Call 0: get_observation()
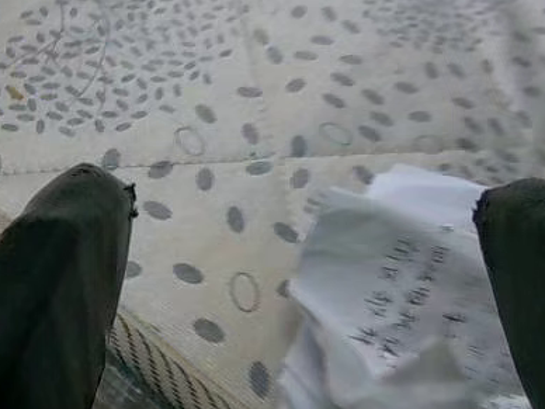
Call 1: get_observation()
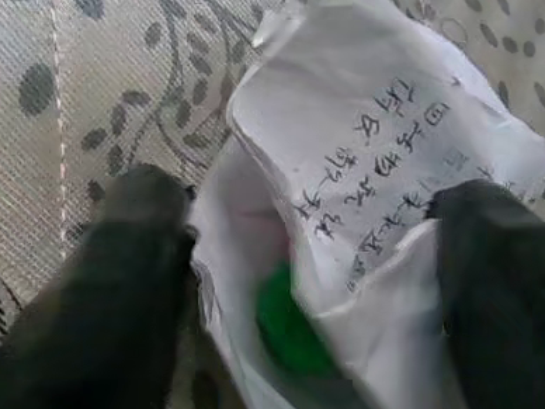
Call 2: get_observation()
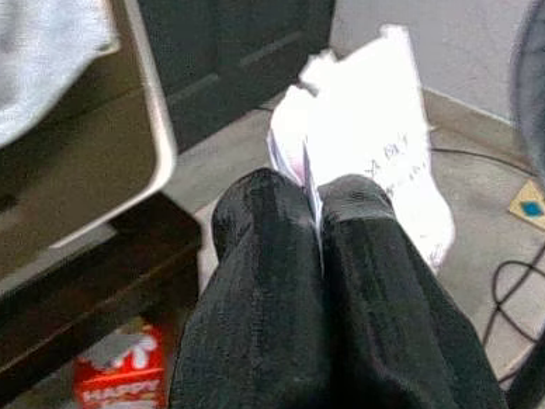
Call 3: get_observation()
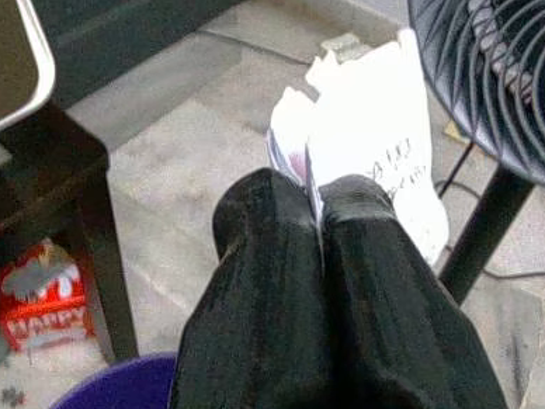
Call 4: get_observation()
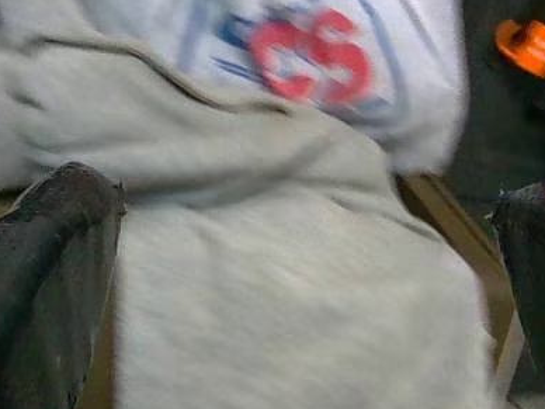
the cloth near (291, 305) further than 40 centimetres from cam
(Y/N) N
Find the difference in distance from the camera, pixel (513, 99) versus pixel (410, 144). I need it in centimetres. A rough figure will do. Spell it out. Forty-five centimetres
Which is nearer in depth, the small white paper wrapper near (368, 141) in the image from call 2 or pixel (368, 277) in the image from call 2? Pixel (368, 277) in the image from call 2
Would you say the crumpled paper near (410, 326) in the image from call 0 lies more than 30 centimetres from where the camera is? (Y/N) N
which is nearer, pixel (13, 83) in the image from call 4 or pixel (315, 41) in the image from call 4 Pixel (13, 83) in the image from call 4
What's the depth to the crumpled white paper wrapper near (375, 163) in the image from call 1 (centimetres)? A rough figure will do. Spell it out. Ten centimetres
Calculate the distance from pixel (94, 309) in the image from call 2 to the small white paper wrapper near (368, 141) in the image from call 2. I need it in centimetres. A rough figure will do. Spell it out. Forty-three centimetres
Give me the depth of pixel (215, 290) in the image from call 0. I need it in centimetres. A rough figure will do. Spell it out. Sixteen centimetres
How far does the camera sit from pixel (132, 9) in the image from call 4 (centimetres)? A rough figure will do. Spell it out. Thirty-four centimetres
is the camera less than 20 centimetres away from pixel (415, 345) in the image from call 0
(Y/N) Y
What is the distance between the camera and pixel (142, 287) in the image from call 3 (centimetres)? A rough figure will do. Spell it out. Ninety-one centimetres
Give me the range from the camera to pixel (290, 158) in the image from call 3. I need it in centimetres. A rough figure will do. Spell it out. Ten centimetres
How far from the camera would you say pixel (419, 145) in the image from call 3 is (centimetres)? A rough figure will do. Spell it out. Twelve centimetres
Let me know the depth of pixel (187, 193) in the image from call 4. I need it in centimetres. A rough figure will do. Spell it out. Twenty-eight centimetres
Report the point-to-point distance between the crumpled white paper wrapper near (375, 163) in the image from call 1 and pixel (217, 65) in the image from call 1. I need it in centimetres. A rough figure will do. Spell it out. Four centimetres
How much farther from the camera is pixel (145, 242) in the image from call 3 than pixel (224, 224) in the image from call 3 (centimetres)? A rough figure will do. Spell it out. Eighty-eight centimetres
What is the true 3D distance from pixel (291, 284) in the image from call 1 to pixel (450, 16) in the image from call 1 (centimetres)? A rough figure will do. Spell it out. Ten centimetres
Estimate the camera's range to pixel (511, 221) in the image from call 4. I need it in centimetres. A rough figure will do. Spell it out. Ten centimetres
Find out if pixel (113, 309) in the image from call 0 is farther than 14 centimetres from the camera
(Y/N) N
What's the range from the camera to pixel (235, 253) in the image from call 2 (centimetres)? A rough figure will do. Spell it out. Seven centimetres
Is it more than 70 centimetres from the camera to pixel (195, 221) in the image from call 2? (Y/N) N
